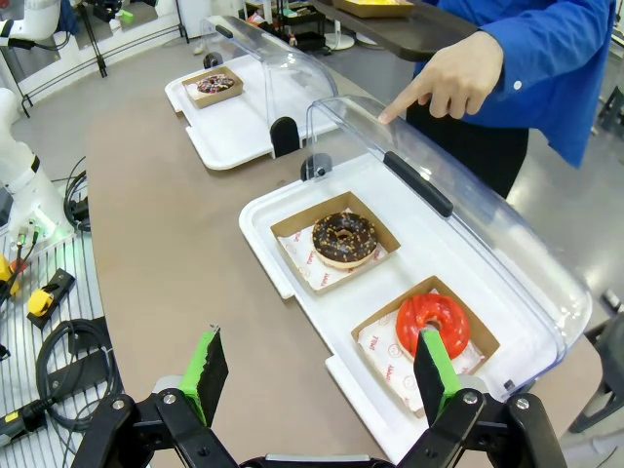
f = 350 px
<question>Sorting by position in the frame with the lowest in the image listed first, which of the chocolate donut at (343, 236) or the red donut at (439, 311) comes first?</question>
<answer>the red donut</answer>
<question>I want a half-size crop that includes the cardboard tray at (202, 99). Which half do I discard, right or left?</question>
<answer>right</answer>
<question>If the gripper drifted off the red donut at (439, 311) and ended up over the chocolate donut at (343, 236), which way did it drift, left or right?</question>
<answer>left</answer>
